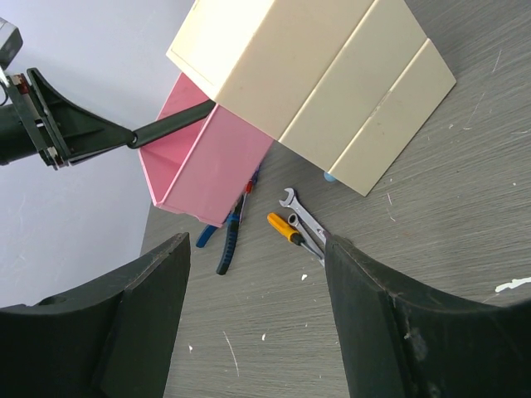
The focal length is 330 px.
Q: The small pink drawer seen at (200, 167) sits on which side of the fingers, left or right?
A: Left, I think.
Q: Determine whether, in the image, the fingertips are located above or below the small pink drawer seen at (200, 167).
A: The fingertips appear below the small pink drawer seen at (200, 167) in the image.
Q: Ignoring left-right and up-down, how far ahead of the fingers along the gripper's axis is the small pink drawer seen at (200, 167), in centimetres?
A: 13.5 centimetres along the approach axis.
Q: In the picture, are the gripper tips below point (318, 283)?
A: No.
